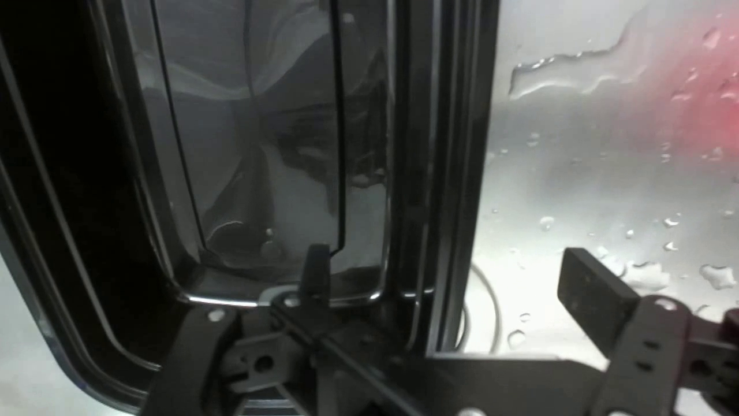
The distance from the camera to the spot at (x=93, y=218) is 17.1 cm.
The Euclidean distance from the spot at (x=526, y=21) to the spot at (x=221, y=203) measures 13.6 cm.
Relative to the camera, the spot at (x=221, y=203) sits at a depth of 18.2 cm.
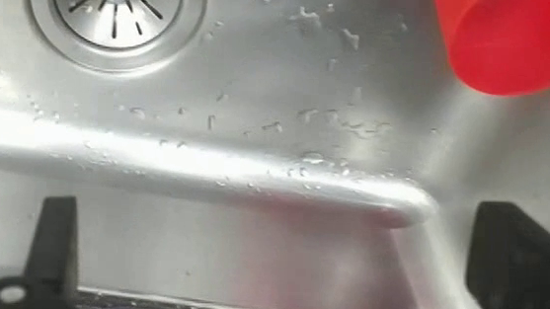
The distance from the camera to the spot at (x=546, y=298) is 14.3 cm.
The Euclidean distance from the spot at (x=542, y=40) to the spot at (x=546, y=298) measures 27.9 cm.
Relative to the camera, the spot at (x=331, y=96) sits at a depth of 51.1 cm.
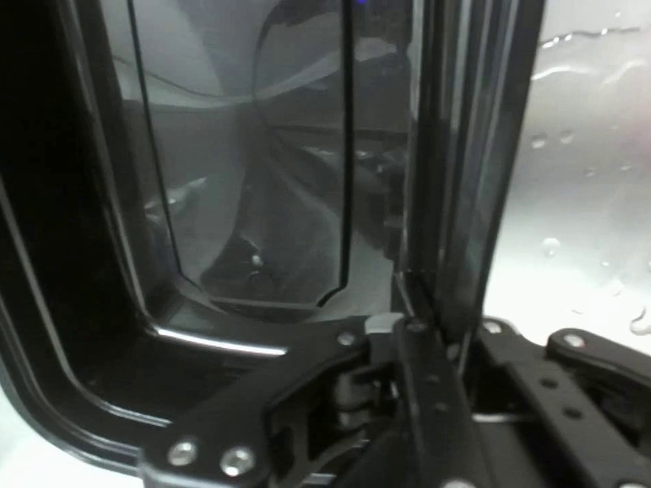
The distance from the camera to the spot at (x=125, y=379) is 21.1 cm.
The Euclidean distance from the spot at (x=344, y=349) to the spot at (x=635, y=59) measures 11.3 cm.
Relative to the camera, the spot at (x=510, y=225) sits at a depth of 16.3 cm.
